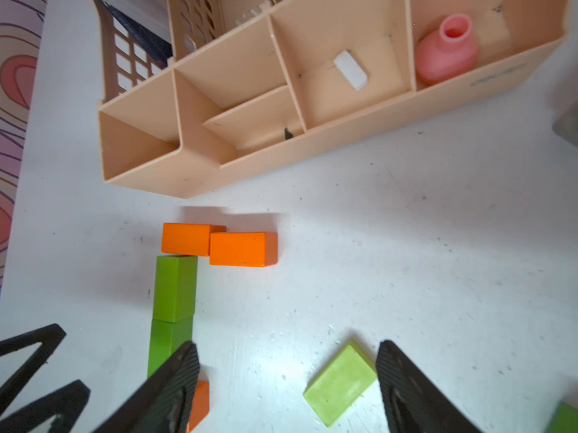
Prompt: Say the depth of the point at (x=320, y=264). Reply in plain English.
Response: I'd estimate 22.6 centimeters.

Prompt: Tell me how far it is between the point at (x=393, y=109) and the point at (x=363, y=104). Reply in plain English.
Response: Somewhere around 2.5 centimeters.

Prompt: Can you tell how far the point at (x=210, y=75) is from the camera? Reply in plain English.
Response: About 19.3 centimeters.

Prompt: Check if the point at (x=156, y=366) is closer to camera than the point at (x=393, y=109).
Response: no

